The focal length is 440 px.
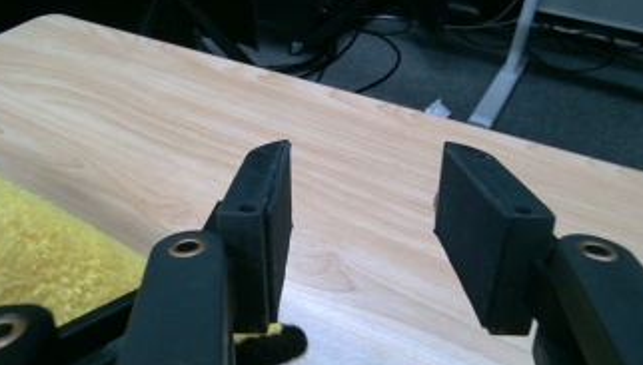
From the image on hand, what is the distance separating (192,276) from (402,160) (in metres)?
0.27

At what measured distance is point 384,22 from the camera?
1.81 meters

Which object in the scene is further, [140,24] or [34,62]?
[140,24]

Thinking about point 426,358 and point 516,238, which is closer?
point 516,238

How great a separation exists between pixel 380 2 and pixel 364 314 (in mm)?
1836

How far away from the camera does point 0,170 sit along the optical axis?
0.34 m

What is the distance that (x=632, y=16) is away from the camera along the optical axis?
120.7 centimetres

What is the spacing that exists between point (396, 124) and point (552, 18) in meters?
1.64

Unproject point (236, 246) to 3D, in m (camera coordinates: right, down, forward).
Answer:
(-0.014, 0.011, 0.073)

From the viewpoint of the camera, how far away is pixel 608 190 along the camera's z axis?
0.948ft

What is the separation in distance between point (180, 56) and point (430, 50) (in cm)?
137.5

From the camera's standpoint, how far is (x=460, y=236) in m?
0.09

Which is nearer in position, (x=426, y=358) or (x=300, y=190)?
(x=426, y=358)

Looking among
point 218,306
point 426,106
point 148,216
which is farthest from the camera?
point 426,106

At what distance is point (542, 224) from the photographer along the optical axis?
0.07 metres

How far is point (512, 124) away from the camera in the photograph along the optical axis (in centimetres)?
130.5

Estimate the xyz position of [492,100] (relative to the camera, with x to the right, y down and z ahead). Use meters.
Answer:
(0.537, -0.258, 1.342)

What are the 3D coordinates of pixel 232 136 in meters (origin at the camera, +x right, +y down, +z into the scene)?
(-0.071, -0.037, 0.349)

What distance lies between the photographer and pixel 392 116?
357 millimetres

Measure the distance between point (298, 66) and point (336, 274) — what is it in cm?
141.8

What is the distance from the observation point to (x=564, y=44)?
161.6cm

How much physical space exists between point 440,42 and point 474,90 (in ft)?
1.13

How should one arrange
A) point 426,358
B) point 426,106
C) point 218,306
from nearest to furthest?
point 218,306
point 426,358
point 426,106
